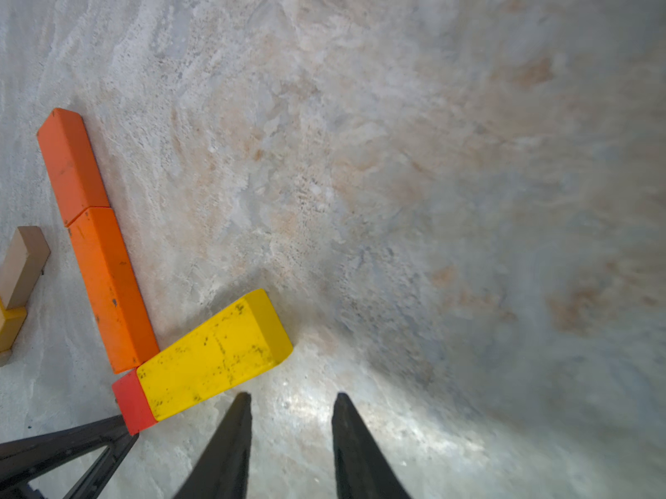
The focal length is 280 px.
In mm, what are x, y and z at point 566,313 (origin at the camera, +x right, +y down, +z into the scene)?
(66, 17, 91)

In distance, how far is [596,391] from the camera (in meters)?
0.09

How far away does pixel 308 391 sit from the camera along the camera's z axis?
0.402 feet

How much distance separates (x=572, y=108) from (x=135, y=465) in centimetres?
27.8

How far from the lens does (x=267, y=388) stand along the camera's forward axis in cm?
13.0

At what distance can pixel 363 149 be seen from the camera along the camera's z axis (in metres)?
0.10

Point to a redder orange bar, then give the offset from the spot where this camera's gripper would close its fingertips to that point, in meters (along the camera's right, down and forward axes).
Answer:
(73, 164), offset (-0.137, -0.097, 0.049)

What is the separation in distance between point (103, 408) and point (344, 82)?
9.78 inches

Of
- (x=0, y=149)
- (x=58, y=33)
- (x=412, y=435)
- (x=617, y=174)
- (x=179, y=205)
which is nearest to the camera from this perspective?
(x=617, y=174)

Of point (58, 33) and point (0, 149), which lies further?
point (0, 149)

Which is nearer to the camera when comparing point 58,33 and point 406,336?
point 406,336

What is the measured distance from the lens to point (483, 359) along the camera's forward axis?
9.9 centimetres

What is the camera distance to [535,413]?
0.316ft

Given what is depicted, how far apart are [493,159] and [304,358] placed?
0.320ft

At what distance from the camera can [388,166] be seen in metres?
0.10

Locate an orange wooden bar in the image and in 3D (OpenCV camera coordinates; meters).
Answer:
(112, 289), at (-0.123, 0.021, 0.141)

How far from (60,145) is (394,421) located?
0.724 feet

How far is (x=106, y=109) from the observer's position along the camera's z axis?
14.8 centimetres

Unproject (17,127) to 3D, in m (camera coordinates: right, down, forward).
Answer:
(-0.245, -0.089, 0.185)
